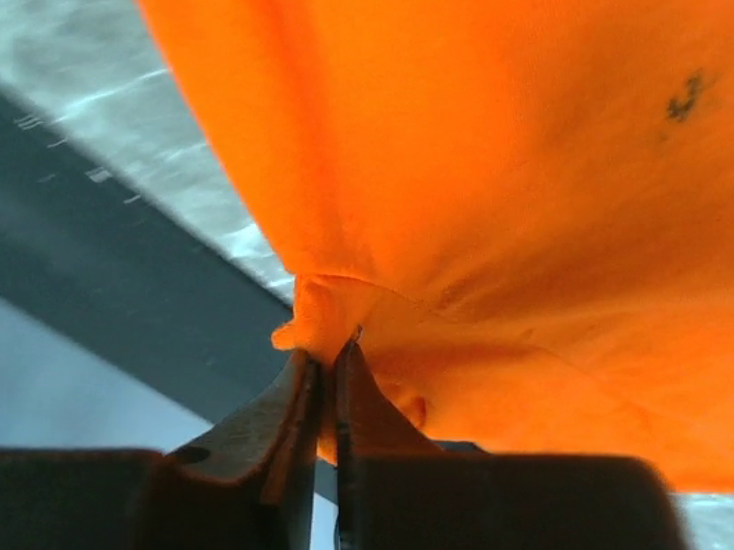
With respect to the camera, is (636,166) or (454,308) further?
(454,308)

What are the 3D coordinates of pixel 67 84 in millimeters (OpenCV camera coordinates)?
(-91, -57, 161)

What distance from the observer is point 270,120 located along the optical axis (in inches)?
5.67

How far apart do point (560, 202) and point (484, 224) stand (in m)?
0.020

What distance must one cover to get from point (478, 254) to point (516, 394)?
0.065 metres

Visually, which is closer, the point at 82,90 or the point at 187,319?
the point at 82,90

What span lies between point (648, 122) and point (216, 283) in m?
0.156

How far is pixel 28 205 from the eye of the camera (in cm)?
20.0

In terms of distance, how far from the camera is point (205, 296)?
220 mm

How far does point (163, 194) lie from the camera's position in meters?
0.185

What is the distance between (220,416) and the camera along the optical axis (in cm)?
29.7

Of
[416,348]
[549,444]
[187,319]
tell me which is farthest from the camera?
[187,319]

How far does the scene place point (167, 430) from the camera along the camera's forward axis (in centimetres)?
33.0

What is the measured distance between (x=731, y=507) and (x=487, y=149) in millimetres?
231

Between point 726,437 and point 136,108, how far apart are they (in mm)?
228

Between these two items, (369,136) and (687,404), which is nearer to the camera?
(369,136)

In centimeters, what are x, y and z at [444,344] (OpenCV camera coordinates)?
(2.5, 2.3, 18.0)

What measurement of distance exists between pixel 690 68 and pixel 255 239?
0.445 ft

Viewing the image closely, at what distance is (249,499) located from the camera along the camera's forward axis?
0.044 meters

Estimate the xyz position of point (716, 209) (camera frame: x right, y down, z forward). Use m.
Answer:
(0.087, -0.016, 0.137)

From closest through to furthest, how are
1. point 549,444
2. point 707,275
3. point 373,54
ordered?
1. point 373,54
2. point 707,275
3. point 549,444

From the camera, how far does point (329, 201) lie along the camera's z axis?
15.5 cm

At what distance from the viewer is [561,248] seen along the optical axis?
15.2 centimetres
